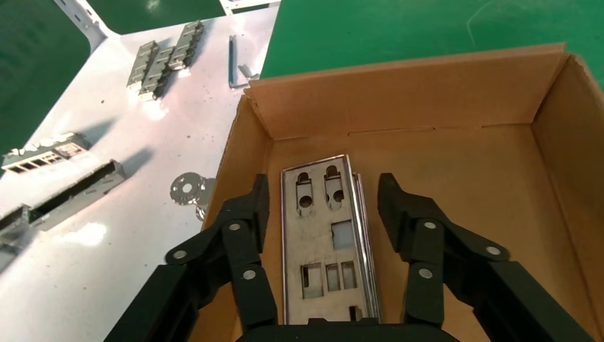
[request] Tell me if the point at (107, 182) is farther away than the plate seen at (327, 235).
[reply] Yes
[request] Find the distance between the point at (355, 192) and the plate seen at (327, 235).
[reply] 0.032 metres
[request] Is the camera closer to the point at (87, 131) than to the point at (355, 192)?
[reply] No
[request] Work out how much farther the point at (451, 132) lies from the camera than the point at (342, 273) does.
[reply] 0.039 metres
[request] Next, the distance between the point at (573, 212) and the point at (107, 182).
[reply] 0.463 metres
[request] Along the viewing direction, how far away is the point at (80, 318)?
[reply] 0.323 metres
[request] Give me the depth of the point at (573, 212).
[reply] 0.161 metres
